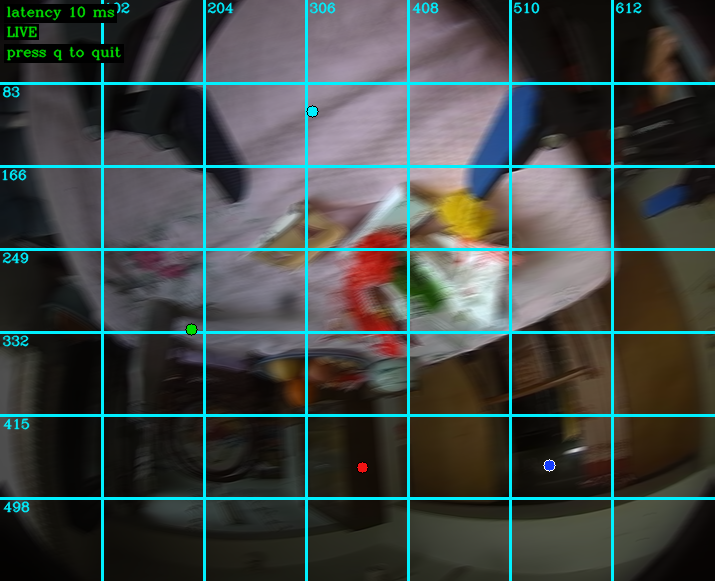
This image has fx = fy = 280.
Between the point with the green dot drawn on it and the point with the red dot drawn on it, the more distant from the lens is the point with the red dot drawn on it.
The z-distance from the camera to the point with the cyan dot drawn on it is 16.2 cm.
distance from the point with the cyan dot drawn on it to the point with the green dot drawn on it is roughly 51.1 cm
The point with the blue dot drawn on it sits 188.9 cm from the camera.
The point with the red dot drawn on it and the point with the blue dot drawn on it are 209.1 cm apart.
